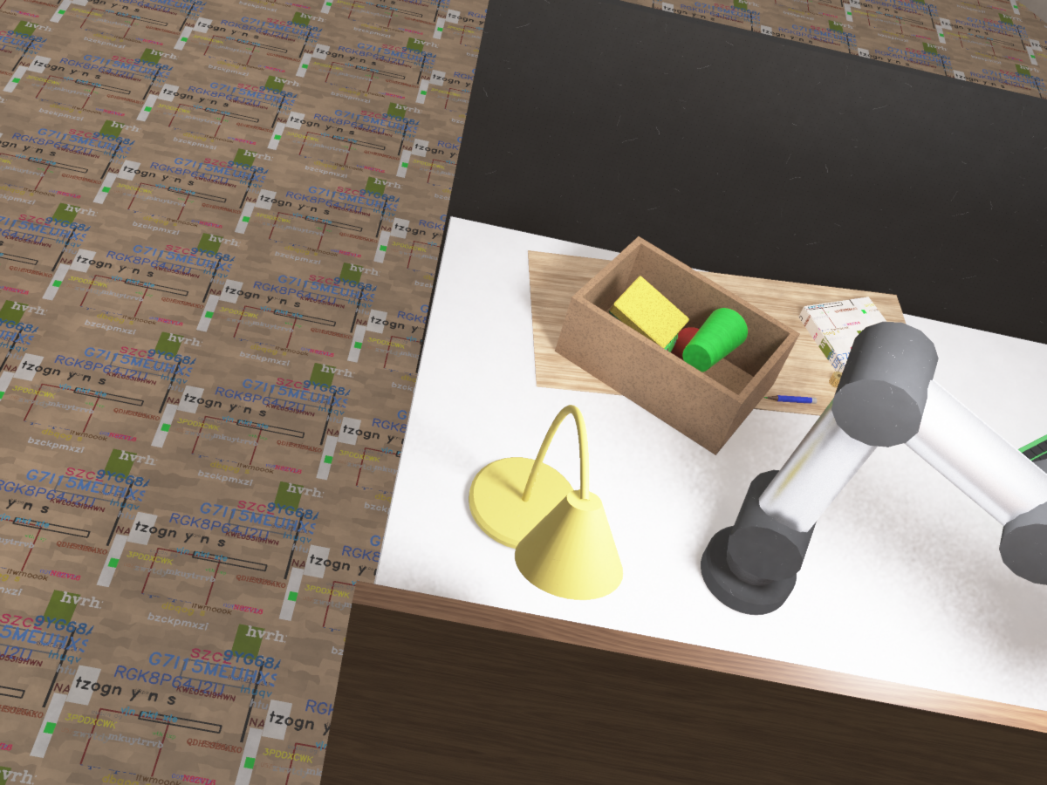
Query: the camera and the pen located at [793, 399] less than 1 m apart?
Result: No
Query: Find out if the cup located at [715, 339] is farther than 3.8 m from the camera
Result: No
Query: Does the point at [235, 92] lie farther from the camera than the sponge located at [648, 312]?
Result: Yes
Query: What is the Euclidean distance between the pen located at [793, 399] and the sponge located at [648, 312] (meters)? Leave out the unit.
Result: 0.29
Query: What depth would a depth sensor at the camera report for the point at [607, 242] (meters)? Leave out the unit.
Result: 2.55
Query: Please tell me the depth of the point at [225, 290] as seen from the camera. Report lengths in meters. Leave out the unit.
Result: 2.95
